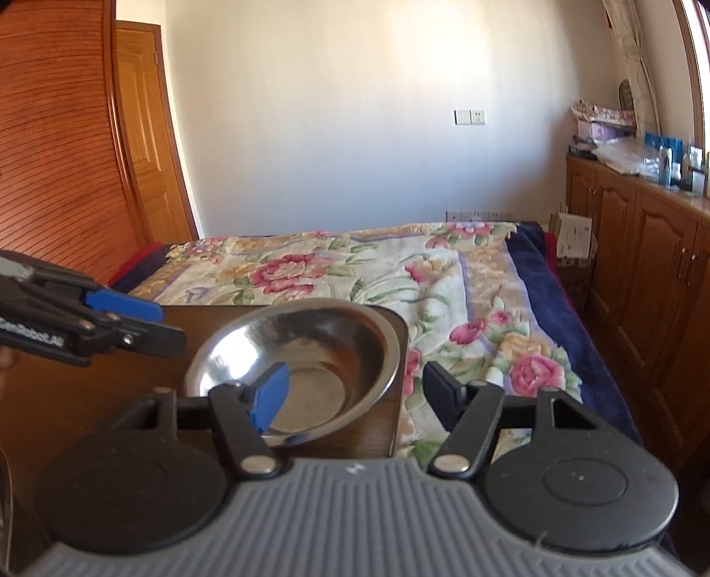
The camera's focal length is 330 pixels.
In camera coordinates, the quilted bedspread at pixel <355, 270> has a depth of 1015 mm.
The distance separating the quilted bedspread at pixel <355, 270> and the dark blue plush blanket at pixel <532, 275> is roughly 534 mm.
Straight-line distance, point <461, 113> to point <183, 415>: 1938 mm.
